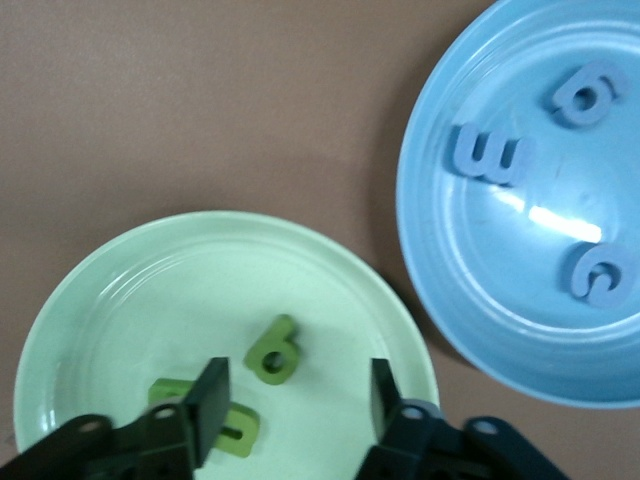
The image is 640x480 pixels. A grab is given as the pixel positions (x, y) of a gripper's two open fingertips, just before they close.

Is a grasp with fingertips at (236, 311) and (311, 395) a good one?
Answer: Yes

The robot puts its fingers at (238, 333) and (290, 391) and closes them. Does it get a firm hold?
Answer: Yes

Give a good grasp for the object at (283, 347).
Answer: [[247, 317], [312, 379]]

